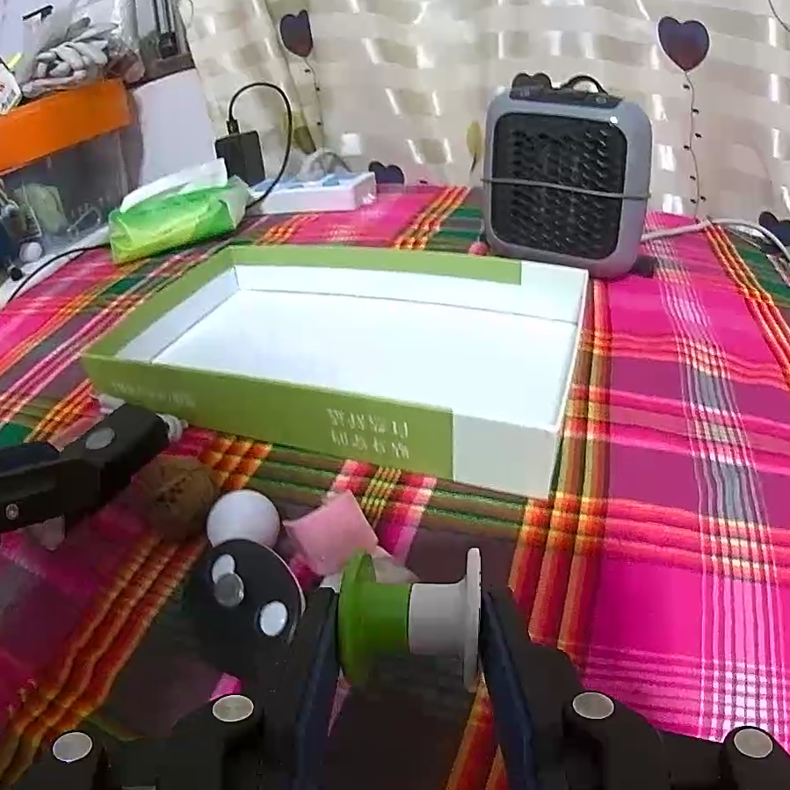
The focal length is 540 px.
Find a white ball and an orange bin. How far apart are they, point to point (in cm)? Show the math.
White ball: pixel (244, 519), depth ~ 17.6 cm
Orange bin: pixel (40, 124), depth ~ 44.0 cm
Difference in the image plane ~ 58.0 cm
Depth difference = 44.0 - 17.6 = 26.4 cm
Total distance = sqrt(difference in the image plane**2 + depth difference**2) = sqrt(58.0**2 + 26.4**2) = 63.7 cm
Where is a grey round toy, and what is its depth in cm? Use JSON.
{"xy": [247, 600], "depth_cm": 15.4}
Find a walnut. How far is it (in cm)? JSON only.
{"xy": [181, 493], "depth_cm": 18.2}
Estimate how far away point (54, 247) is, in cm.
56.4
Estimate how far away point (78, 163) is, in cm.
54.0
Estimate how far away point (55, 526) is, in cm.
15.8
